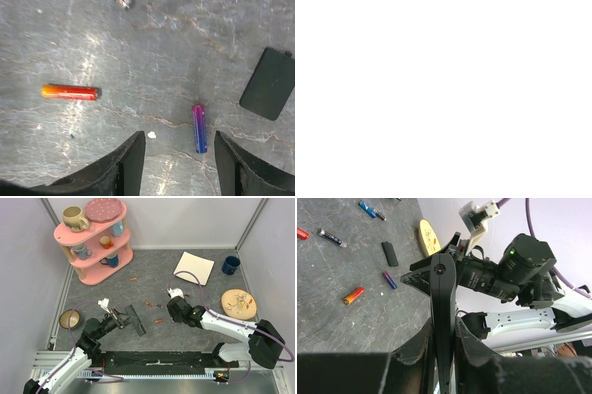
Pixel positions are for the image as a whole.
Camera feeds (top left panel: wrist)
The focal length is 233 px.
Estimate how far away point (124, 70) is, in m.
0.197
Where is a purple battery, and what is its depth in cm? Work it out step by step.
Position in the image: (199, 129)
Edges: (197, 105), (202, 153)
Size in pixels = √((202 − 197)² + (153 − 105)²) = 48 px
Actual size ≈ 4.3 cm
Distance from the camera = focal length × actual size / size in pixels = 233 × 4.3 / 48 = 20.9 cm
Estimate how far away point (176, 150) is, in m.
0.213
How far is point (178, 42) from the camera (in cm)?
19.5
